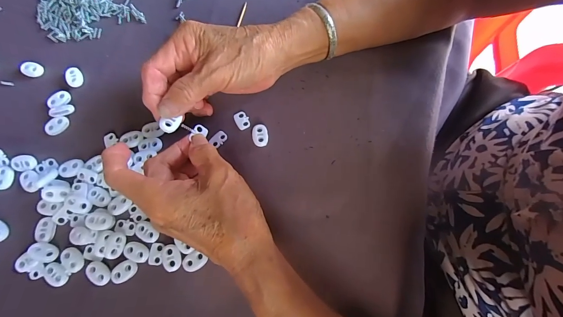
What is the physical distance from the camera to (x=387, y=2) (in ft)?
0.846

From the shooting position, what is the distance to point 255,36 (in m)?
0.231

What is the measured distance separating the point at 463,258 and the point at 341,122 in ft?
0.610

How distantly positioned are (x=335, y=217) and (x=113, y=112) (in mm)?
247

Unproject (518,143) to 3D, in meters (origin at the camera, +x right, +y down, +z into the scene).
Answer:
(0.233, -0.015, 0.277)

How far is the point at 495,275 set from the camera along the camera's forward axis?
0.849 ft

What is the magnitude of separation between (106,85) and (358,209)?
0.289 meters

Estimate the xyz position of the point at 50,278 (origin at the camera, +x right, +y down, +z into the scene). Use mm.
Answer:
(-199, 103, 242)

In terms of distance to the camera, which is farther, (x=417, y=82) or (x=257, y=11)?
(x=257, y=11)

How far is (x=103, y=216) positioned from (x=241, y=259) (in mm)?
147

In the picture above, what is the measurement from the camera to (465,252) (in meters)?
0.283

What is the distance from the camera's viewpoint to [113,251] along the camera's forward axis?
0.800 ft

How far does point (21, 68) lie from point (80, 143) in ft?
0.372

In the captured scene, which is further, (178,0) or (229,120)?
(178,0)

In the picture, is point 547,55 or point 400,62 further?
point 547,55

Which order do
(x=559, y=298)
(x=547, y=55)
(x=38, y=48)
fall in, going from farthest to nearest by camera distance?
1. (x=547, y=55)
2. (x=38, y=48)
3. (x=559, y=298)

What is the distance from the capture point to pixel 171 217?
0.623 ft

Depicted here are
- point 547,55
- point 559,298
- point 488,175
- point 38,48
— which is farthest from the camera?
point 547,55

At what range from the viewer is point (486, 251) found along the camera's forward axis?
264 millimetres

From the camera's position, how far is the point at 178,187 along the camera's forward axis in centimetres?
19.7

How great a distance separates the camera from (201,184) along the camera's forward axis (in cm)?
20.3

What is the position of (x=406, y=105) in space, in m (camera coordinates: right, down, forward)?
(0.128, -0.054, 0.289)

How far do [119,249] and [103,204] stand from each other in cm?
4.5
